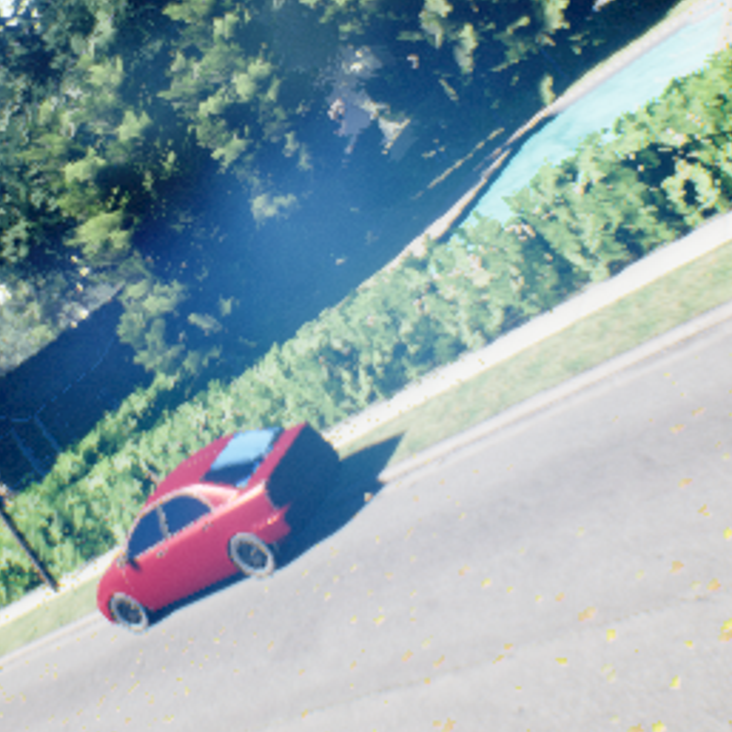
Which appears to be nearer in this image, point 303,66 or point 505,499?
point 505,499

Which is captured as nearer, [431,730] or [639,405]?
[431,730]

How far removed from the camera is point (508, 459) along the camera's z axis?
11.4 meters

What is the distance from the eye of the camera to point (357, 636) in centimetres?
1015

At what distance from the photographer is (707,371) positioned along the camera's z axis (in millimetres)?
10048

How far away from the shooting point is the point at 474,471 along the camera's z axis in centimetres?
1182

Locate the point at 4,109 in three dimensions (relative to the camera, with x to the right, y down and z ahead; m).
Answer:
(-24.25, -16.94, 56.36)

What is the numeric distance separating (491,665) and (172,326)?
1041 inches

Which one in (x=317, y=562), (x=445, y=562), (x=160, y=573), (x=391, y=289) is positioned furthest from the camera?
(x=391, y=289)

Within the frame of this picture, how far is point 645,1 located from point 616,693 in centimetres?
5051

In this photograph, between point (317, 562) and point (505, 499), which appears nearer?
point (505, 499)

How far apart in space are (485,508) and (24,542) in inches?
574

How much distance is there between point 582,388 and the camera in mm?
11803

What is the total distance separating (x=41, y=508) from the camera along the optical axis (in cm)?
2238

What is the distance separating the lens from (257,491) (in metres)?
13.0

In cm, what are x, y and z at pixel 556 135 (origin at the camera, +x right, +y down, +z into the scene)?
(833, -1045, 4148)

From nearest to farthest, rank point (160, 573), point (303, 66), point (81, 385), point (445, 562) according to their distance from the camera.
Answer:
point (445, 562) → point (160, 573) → point (81, 385) → point (303, 66)

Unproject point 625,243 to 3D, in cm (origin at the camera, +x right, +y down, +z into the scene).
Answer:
(381, -198, 1465)

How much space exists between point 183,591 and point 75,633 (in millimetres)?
4760

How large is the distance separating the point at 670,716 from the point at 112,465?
1713 centimetres

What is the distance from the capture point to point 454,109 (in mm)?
46192

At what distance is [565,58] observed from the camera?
53009mm

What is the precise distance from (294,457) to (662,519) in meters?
6.15
